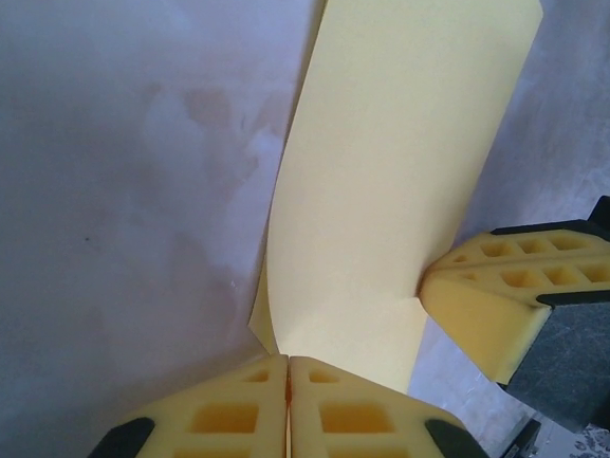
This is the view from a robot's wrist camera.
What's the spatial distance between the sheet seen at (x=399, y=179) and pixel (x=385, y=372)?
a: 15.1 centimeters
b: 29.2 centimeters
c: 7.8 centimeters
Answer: c
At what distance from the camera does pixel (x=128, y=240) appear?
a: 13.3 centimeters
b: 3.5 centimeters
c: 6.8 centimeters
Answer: c
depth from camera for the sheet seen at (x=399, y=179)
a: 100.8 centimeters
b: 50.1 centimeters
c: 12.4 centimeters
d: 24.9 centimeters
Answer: c
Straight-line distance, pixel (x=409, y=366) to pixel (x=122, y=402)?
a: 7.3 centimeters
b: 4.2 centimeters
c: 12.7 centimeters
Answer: c
